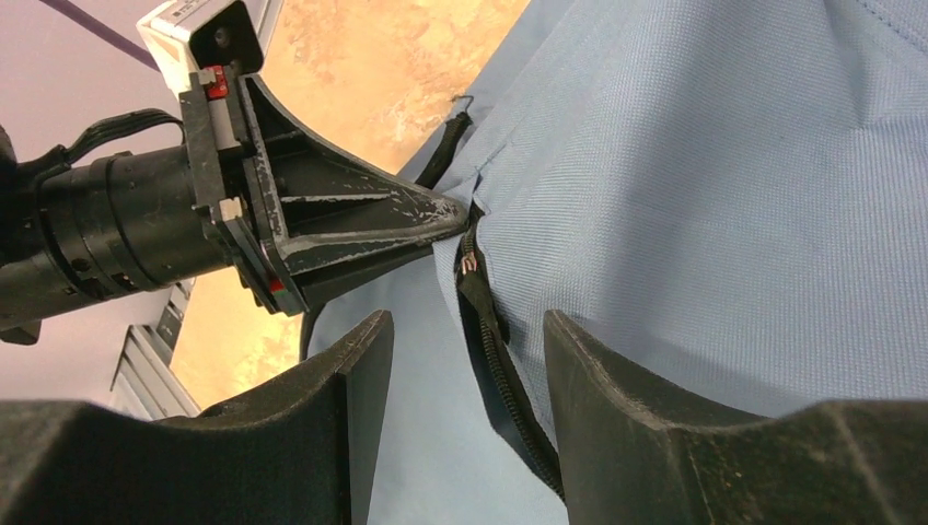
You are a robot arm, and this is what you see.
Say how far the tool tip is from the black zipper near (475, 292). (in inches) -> 1.1
